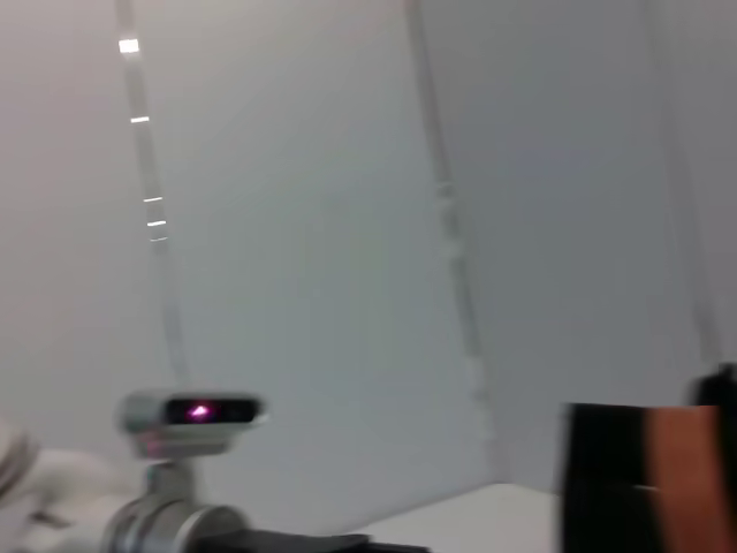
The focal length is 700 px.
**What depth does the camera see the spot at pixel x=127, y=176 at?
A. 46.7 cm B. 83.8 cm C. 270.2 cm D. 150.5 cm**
B

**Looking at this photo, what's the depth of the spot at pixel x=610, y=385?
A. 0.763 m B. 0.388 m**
A

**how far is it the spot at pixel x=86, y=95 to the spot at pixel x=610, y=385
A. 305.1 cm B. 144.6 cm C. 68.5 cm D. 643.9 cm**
C

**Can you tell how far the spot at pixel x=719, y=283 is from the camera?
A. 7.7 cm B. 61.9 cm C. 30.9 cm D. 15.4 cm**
B

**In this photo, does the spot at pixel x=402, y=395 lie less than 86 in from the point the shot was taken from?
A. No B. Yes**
B

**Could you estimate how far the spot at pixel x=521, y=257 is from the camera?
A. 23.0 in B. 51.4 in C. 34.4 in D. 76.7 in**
C

